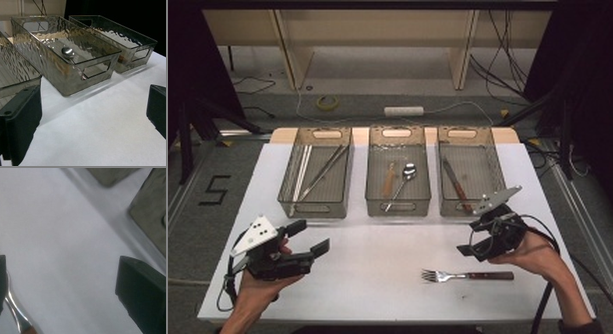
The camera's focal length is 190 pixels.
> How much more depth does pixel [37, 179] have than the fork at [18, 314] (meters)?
Approximately 0.049 meters
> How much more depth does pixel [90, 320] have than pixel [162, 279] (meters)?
Approximately 0.099 meters
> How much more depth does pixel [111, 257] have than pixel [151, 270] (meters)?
Approximately 0.115 meters
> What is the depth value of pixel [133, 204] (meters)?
Approximately 0.205 meters
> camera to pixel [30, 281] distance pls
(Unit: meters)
Approximately 0.184 meters
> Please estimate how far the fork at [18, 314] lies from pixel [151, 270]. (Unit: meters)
Approximately 0.136 meters
